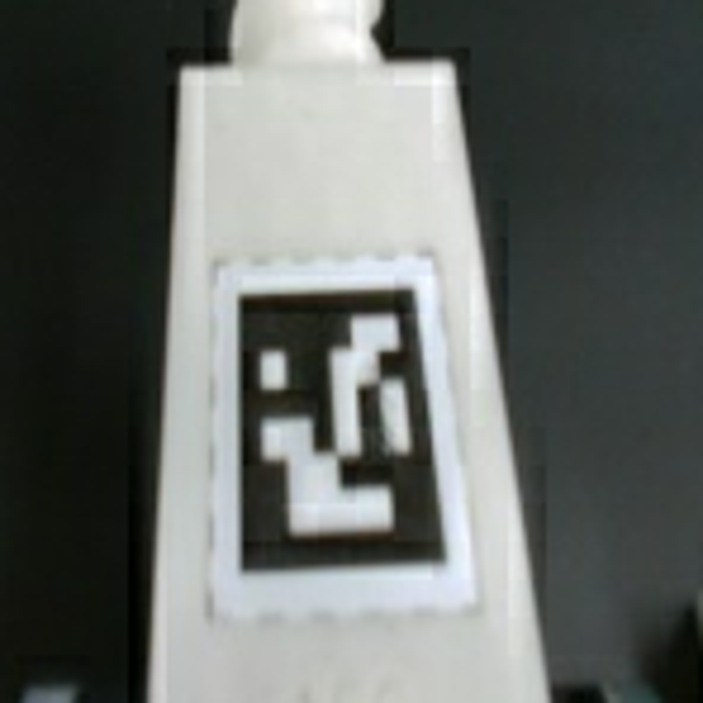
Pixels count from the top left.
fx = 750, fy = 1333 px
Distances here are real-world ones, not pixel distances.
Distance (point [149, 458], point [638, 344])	0.122 m
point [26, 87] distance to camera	0.178 m
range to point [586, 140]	0.215 m
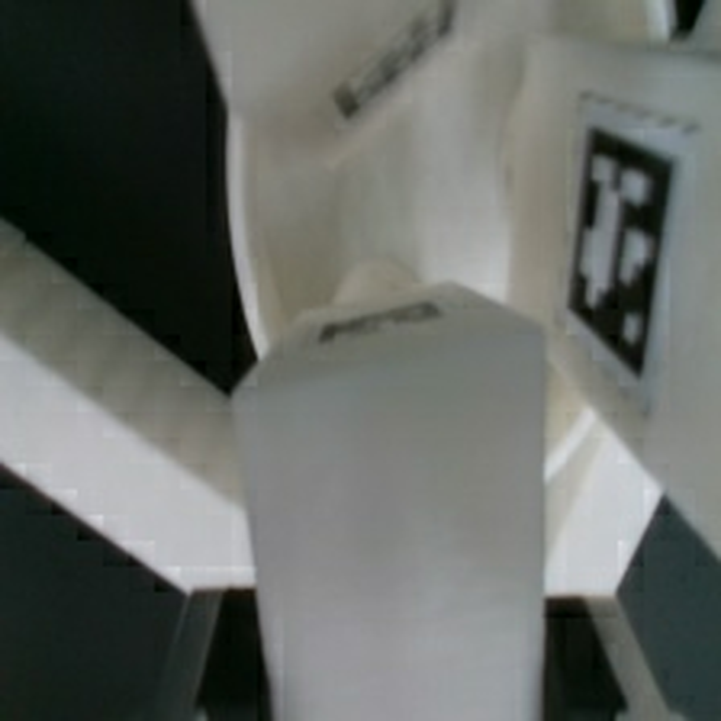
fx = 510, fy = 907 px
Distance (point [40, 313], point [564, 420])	0.140 m
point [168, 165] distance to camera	0.145 m
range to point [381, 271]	0.141 m
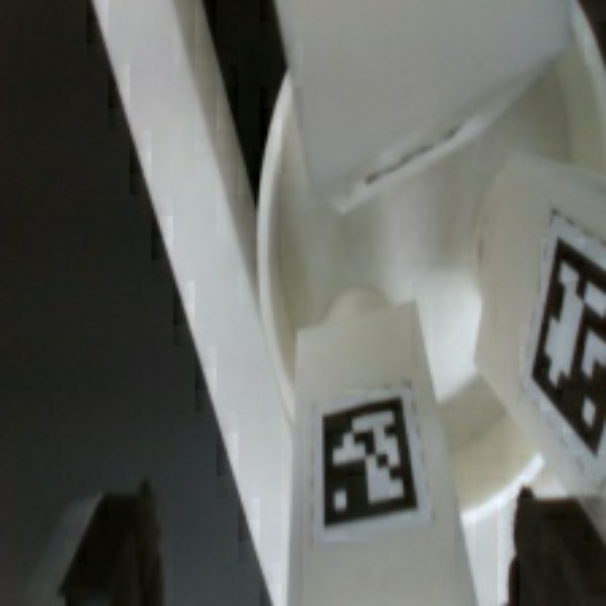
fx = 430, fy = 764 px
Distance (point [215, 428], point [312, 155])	0.124 m
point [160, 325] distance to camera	0.165 m
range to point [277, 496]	0.140 m
